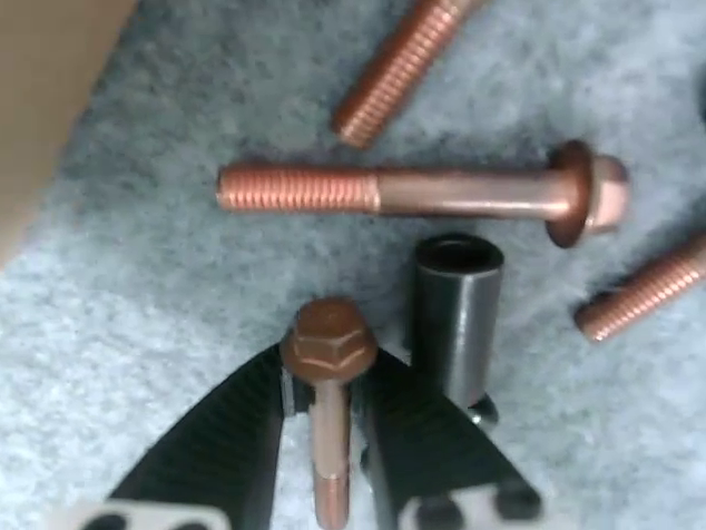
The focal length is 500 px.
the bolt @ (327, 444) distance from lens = 4.2 in.
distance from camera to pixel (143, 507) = 3.0 in.
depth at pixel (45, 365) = 4.6 in.
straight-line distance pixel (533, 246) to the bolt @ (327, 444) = 2.4 in.
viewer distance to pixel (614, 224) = 3.6 in.
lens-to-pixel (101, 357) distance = 4.6 in.
